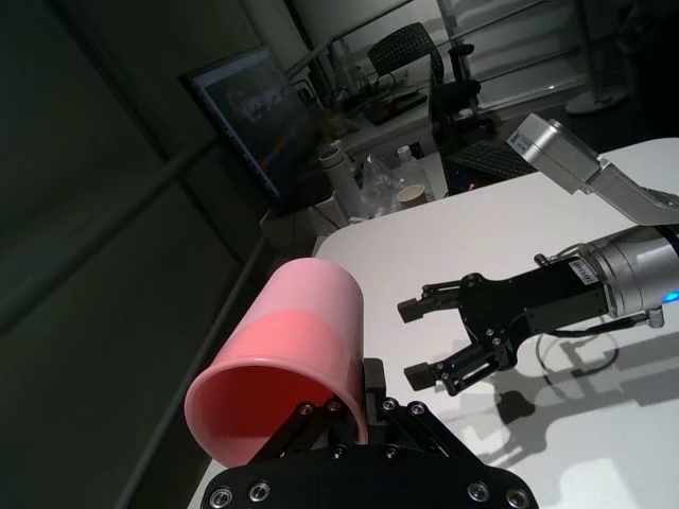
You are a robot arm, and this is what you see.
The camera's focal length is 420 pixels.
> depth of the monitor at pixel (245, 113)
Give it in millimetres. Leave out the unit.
1064
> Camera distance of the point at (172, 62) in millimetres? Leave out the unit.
1526
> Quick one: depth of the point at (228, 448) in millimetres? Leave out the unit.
168
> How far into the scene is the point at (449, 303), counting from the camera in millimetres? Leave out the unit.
359
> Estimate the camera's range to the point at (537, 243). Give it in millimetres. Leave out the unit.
535
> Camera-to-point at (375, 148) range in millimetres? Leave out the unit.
1508
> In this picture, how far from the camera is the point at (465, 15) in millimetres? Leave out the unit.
2865
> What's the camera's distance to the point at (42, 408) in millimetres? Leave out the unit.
776
